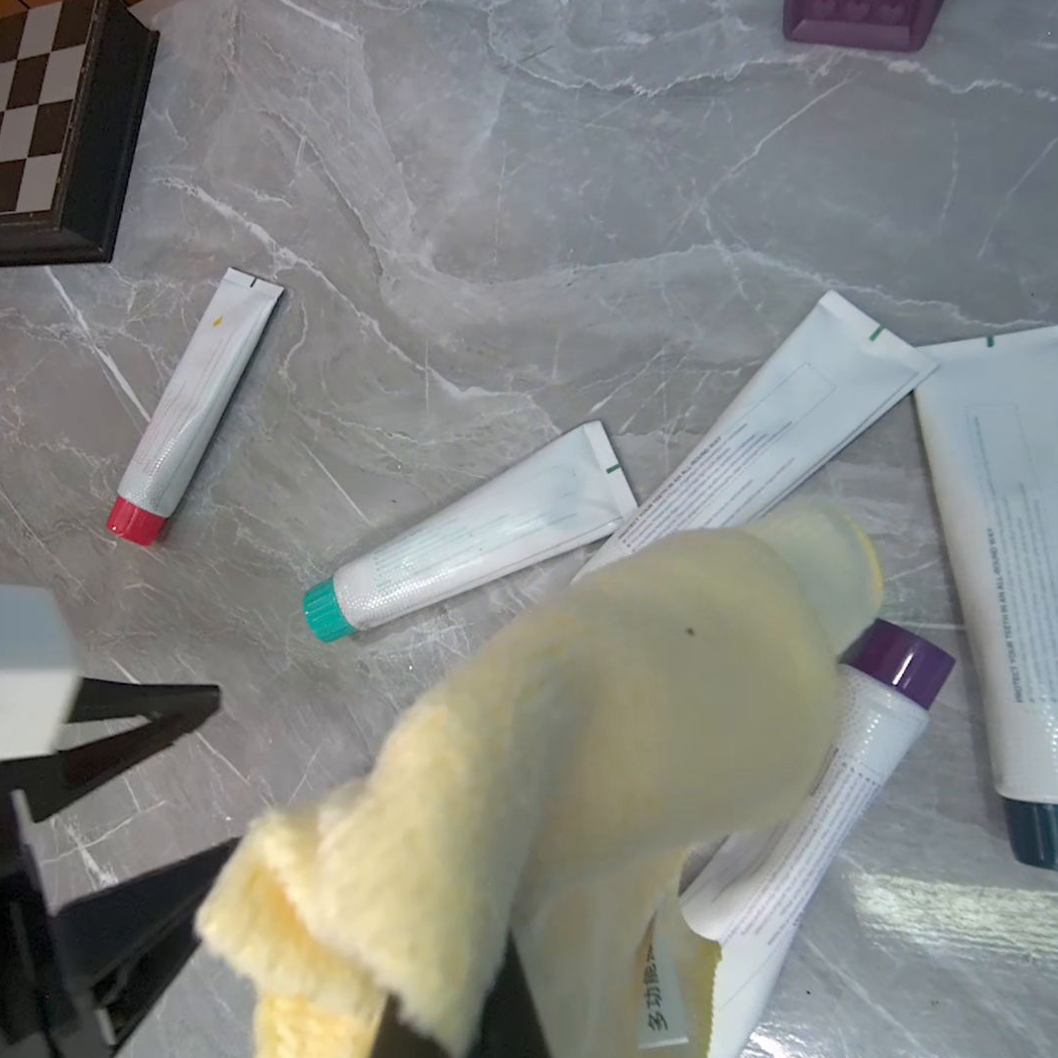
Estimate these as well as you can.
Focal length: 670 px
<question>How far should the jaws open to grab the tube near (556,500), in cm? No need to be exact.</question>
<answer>About 4 centimetres.</answer>
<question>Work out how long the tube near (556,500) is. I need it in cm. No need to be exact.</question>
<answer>around 16 centimetres</answer>
